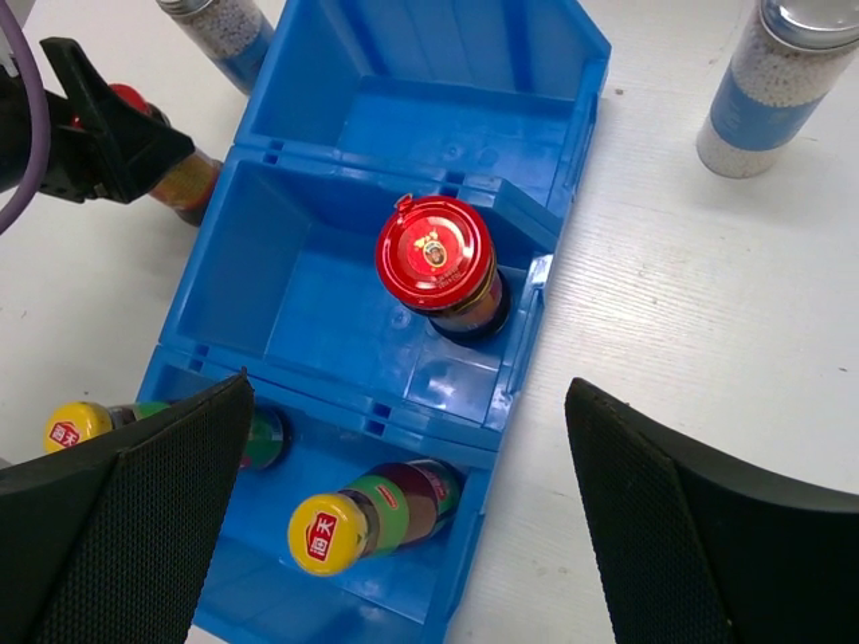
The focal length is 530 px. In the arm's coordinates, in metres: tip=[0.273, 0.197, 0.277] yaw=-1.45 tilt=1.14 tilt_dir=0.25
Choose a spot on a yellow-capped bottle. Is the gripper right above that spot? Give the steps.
Yellow-capped bottle: at (397, 503)
Going straight down, the gripper lands at: (504, 427)
Error right in the image ~ -0.044 m
Error up in the image ~ -0.043 m
Image right, in the arm's axes = (cos(yaw), sin(yaw)) = (cos(-1.45), sin(-1.45)) = (0.121, -0.993)
Image up, in the arm's axes = (-sin(yaw), cos(yaw)) = (0.993, 0.121)
Move = error right * image right + error up * image up = -0.044 * (0.121, -0.993) + (-0.043) * (0.993, 0.121) = (-0.048, 0.038) m
Target = tip + move = (0.273, 0.197) + (-0.048, 0.038) = (0.225, 0.235) m
Length of the move = sqrt((-0.048)**2 + 0.038**2) = 0.061 m
Lined up (within 0.02 m)? 0.061 >= 0.02, so no
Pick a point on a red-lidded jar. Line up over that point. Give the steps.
Red-lidded jar: at (436, 264)
Going straight down, the gripper lands at: (504, 427)
Error right in the image ~ -0.024 m
Error up in the image ~ 0.084 m
Image right, in the arm's axes = (cos(yaw), sin(yaw)) = (cos(-1.45), sin(-1.45)) = (0.121, -0.993)
Image up, in the arm's axes = (-sin(yaw), cos(yaw)) = (0.993, 0.121)
Move = error right * image right + error up * image up = -0.024 * (0.121, -0.993) + 0.084 * (0.993, 0.121) = (0.081, 0.034) m
Target = tip + move = (0.273, 0.197) + (0.081, 0.034) = (0.354, 0.231) m
Length of the move = sqrt(0.081**2 + 0.034**2) = 0.088 m
Lined up to begin with (within 0.02 m)? 0.088 >= 0.02, so no
